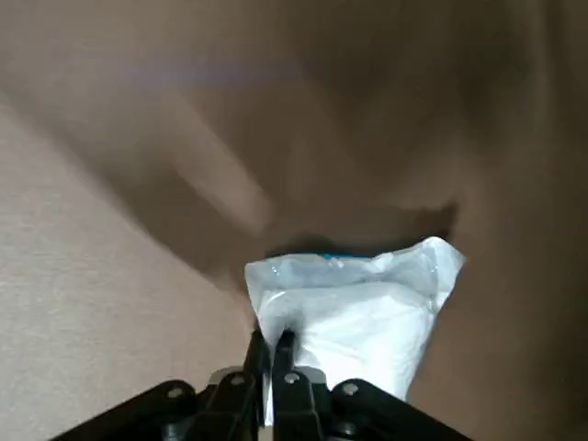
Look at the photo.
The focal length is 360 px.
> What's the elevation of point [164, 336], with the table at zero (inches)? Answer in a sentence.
Point [164, 336] is 0.0 inches above the table.
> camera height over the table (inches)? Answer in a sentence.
The camera is 4.4 inches above the table.
